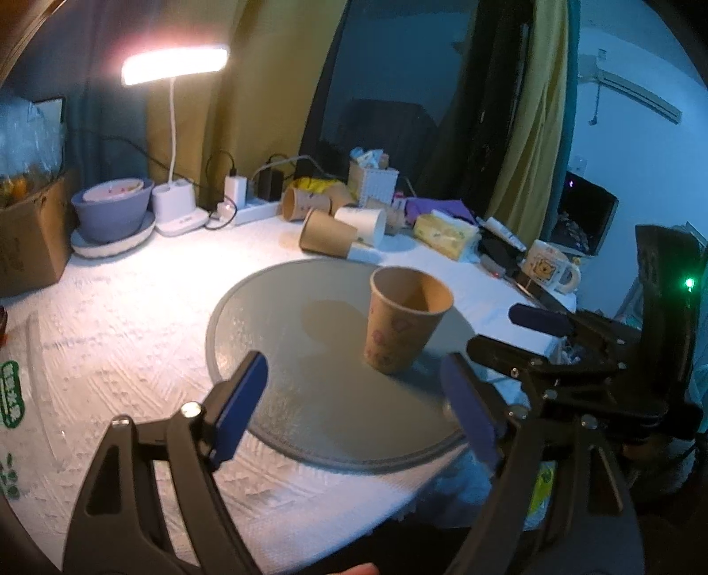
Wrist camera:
Query: Where in the image can you see a brown paper cup?
Result: (x=405, y=321)
Query: Does point (x=233, y=167) lie beyond 700 mm of the camera? (Y/N)
Result: N.
Query: What's the distance from my viewpoint to point (x=403, y=469) in mm?
Result: 169 mm.
